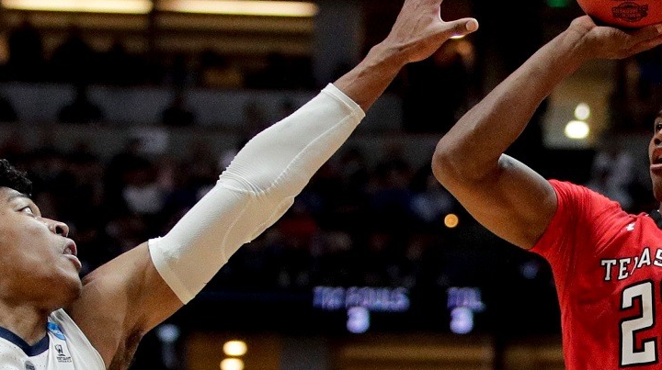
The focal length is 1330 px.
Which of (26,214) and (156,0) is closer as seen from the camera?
(26,214)

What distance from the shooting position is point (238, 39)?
75.9 ft

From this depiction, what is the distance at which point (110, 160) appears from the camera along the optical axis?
706 inches

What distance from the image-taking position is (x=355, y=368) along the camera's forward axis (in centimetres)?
2026

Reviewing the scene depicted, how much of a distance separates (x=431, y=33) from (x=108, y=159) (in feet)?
49.9

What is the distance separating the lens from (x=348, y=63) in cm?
2091

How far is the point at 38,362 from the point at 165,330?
43.9 ft

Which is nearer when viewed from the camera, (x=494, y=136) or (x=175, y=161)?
(x=494, y=136)

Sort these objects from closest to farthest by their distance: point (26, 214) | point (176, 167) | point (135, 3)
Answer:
point (26, 214) < point (176, 167) < point (135, 3)

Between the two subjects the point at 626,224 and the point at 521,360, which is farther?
the point at 521,360

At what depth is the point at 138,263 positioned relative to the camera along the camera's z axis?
3641mm

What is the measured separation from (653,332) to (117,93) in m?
17.1

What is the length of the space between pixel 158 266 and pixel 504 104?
1.06m

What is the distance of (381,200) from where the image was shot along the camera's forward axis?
17.3 meters

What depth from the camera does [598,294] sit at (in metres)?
3.75

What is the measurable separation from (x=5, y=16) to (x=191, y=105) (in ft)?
15.3

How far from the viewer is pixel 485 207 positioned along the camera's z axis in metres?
3.85

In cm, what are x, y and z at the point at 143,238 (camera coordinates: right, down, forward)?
(-225, 64, 1607)

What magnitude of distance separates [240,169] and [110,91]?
16818mm

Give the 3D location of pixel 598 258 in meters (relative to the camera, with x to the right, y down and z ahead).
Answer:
(0.77, 0.21, 3.81)

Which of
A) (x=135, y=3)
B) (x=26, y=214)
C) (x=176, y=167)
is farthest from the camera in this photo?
(x=135, y=3)

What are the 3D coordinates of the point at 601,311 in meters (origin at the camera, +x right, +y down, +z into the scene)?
(0.76, 0.36, 3.71)

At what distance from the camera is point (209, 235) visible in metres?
3.57
